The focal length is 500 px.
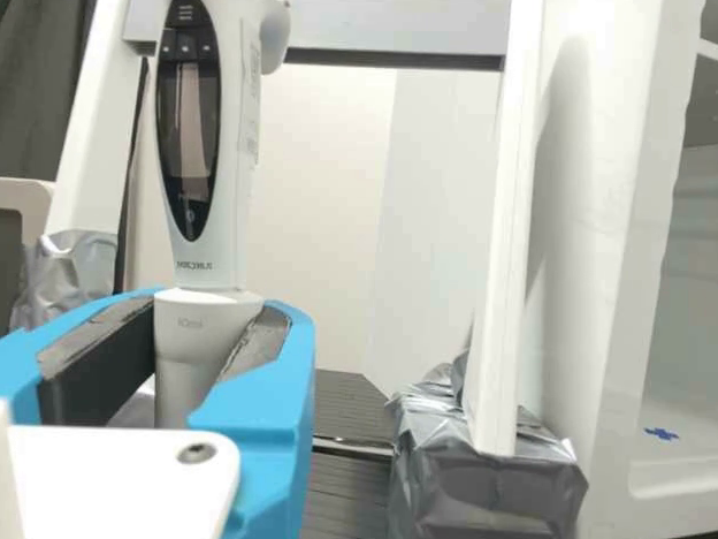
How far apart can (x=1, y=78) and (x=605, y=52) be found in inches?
42.44

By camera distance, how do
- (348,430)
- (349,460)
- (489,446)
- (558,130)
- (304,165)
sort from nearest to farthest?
(489,446), (558,130), (349,460), (348,430), (304,165)

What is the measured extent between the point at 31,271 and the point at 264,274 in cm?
82.2

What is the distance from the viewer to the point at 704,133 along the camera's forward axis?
0.49 metres

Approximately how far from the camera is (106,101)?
0.33m

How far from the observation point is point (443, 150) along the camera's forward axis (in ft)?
1.53

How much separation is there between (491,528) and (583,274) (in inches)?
6.03

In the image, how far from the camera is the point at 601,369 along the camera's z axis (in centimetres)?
28.9

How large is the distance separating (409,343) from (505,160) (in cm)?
25.0

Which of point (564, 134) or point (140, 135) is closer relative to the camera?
point (564, 134)

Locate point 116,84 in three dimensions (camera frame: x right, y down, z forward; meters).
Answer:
(-0.161, -0.123, 0.338)

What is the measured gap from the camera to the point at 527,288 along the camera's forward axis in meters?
0.35

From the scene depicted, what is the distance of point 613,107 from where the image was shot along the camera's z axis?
0.29m

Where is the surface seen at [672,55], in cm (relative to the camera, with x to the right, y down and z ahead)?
(17.1, -11.7, 27.6)

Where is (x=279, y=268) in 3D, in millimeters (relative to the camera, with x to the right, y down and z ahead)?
(-179, -1, 1121)

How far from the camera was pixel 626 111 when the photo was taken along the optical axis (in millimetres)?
284

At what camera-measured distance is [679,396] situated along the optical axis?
51.6cm

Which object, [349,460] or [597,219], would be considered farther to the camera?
[349,460]

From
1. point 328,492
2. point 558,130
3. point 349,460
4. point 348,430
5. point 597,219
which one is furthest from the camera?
point 348,430

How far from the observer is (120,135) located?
34.5 centimetres

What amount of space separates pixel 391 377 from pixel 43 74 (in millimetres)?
969

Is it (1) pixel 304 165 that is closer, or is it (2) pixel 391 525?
(2) pixel 391 525

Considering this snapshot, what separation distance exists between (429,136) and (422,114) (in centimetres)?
3.4
